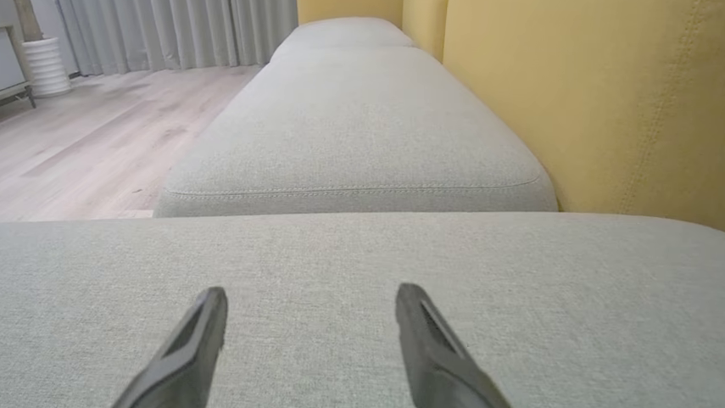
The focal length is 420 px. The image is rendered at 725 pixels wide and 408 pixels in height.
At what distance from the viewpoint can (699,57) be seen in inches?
17.50

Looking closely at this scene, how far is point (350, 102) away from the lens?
777mm

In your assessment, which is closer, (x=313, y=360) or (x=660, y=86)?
(x=313, y=360)

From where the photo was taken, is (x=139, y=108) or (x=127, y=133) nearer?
(x=127, y=133)

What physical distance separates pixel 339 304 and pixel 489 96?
79.6 cm

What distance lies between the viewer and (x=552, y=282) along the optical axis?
11.76 inches

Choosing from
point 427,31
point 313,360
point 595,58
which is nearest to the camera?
point 313,360

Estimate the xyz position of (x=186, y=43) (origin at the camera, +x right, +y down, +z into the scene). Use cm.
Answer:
(-145.9, -132.6, 348.6)

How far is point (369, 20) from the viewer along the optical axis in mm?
2312

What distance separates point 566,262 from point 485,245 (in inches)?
2.23

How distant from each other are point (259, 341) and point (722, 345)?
266mm

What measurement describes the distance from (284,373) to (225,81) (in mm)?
3067

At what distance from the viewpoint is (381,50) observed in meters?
1.345

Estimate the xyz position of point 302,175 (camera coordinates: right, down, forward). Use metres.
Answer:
(-0.080, -0.038, 0.559)

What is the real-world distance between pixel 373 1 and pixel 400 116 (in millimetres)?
2161

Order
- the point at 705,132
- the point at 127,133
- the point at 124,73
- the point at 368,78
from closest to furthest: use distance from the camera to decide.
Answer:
the point at 705,132
the point at 368,78
the point at 127,133
the point at 124,73

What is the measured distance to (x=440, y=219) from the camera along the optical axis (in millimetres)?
402

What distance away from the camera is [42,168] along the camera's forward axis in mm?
1569

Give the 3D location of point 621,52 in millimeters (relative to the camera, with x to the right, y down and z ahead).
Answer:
(280, -163, 514)

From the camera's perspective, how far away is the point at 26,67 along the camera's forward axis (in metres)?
2.500

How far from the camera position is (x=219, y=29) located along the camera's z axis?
3466 millimetres

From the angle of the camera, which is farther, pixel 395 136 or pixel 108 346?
pixel 395 136

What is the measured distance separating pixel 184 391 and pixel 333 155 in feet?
1.731
